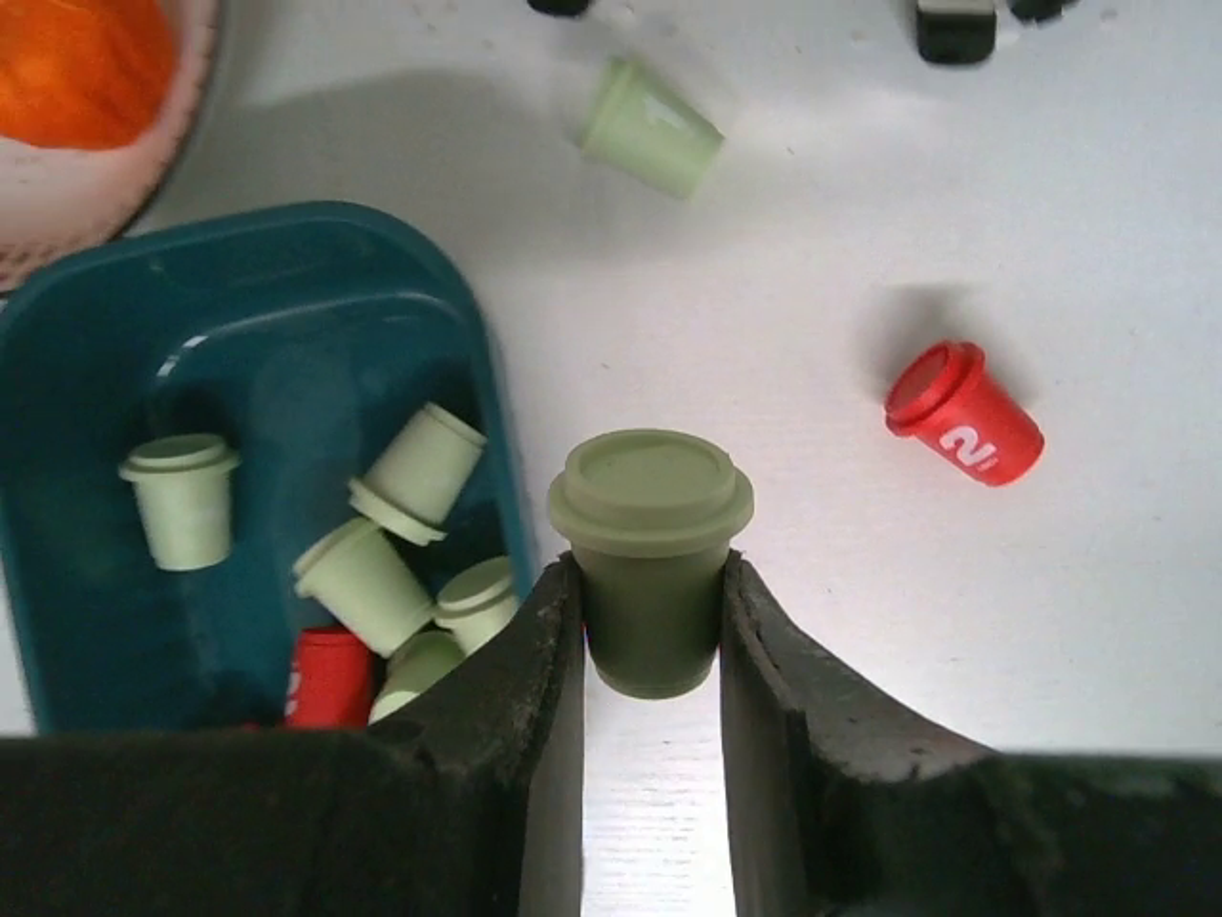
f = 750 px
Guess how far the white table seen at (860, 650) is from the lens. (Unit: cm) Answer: Around 26.3 cm
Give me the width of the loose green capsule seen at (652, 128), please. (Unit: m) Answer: Around 0.028 m
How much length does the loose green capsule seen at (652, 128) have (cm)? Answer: Around 4.2 cm
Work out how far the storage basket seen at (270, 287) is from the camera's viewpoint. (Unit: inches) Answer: Around 10.2 in
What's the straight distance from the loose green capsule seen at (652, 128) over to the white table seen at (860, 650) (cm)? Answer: Around 18.8 cm
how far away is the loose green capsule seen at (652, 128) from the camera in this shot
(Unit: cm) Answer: Around 22.9 cm
